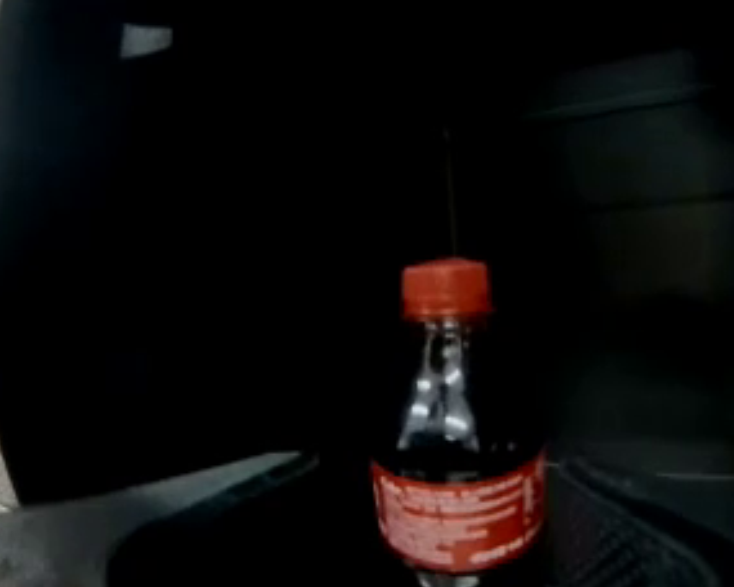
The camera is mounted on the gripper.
Using depth, how far is the surface at (539, 111) from the surface at (624, 227) (inches)? A rough figure will do. Just the number.

5

What distance separates the surface at (624, 227) from the camera (inches)? A rough figure will do. Just the number.

10

From the camera, how far is the surface at (704, 431) (inches)? A rough figure will do. Just the number.

9

depth from camera for the surface at (539, 111)
Answer in inches. A rough figure will do. Just the number.

11

